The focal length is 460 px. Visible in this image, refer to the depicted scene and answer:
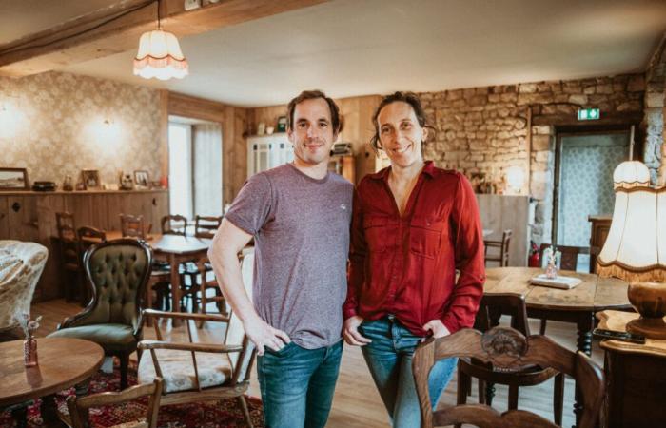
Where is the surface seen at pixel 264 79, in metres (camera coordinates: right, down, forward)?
(-1.04, -2.03, 6.88)

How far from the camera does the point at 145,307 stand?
4.94 m

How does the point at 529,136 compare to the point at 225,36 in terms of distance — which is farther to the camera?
the point at 529,136

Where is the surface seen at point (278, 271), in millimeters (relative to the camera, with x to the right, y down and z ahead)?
(-182, 191, 1516)

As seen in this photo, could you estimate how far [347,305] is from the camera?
160 centimetres

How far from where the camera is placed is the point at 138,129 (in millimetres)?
7398

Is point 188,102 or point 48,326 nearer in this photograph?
point 48,326

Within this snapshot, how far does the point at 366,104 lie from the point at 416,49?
9.45 feet

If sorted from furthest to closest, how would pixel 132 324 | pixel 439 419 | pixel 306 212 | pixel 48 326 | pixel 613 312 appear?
pixel 48 326
pixel 132 324
pixel 613 312
pixel 306 212
pixel 439 419

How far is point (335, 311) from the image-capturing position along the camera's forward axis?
1574mm

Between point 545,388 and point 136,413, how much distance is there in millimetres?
2773

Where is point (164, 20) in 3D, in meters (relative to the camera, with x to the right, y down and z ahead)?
(-1.32, -1.52, 3.57)

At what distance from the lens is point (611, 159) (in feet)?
26.6

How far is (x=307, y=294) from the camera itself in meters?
1.51

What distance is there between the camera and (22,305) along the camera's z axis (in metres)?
3.78

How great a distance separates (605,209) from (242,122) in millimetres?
7165

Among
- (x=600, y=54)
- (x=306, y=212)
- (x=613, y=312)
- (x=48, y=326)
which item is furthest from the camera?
(x=600, y=54)

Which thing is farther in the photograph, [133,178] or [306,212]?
[133,178]

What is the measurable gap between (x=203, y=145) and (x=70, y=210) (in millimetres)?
3525

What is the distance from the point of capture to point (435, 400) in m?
1.50

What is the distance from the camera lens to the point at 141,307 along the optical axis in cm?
343

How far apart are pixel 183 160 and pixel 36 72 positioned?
415 cm

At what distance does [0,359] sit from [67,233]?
12.2ft
